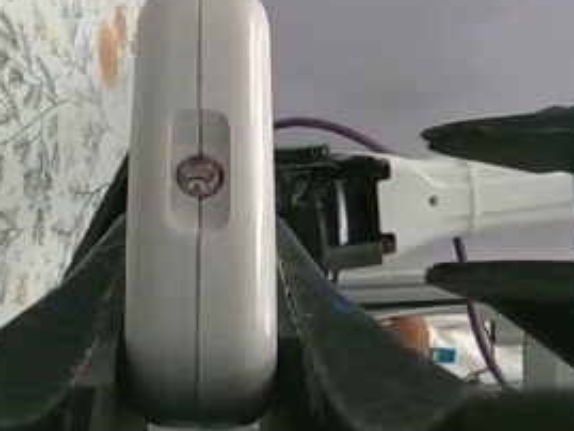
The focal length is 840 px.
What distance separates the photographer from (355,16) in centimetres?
76.4

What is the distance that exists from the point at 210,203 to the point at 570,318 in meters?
0.181

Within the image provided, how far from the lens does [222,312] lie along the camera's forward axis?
0.089 metres

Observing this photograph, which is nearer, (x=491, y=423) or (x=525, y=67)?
(x=491, y=423)

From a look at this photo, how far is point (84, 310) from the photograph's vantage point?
3.96 inches

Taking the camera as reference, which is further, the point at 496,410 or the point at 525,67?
the point at 525,67

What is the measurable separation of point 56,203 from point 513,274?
9.82 inches

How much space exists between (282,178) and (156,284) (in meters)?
0.400

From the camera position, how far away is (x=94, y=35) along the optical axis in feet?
1.544

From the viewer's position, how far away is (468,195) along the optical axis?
1.747 ft

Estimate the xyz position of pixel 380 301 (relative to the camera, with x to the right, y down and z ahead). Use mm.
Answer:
(93, 86, 874)

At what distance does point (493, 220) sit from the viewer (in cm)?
54.0

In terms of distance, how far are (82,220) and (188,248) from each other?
1.168 feet

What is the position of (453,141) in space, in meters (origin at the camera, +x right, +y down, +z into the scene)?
(0.043, -0.020, 0.225)

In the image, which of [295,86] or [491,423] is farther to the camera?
[295,86]

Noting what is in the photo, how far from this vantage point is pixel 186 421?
0.094 metres

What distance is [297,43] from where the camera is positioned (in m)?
0.780

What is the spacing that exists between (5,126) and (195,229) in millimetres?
278

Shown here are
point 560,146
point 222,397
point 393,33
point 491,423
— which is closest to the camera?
point 491,423

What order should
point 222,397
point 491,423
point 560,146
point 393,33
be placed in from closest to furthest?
1. point 491,423
2. point 222,397
3. point 560,146
4. point 393,33

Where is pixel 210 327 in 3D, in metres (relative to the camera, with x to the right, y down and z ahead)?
(-0.008, 0.012, 0.089)

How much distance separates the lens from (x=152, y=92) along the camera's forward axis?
96 millimetres

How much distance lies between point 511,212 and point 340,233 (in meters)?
0.117
